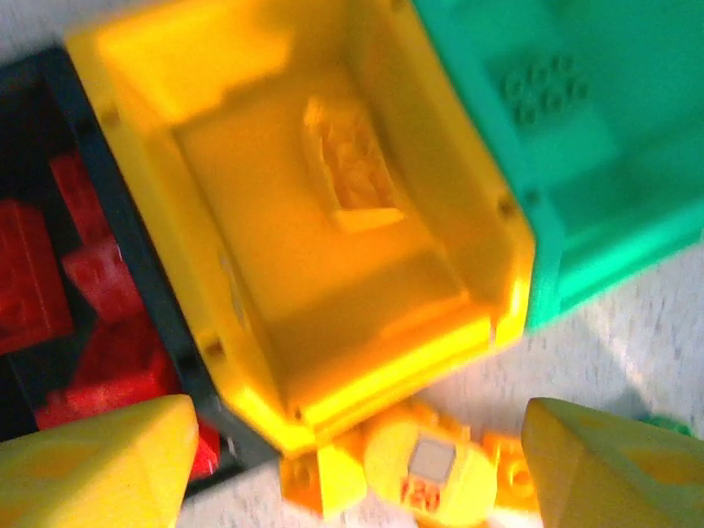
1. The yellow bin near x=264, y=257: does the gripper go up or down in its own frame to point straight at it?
Down.
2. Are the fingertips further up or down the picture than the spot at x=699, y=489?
Up.
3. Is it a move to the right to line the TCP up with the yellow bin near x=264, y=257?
No.
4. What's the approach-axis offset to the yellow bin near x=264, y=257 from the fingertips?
Around 0.130 m.
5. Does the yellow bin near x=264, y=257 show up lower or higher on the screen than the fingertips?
Higher.
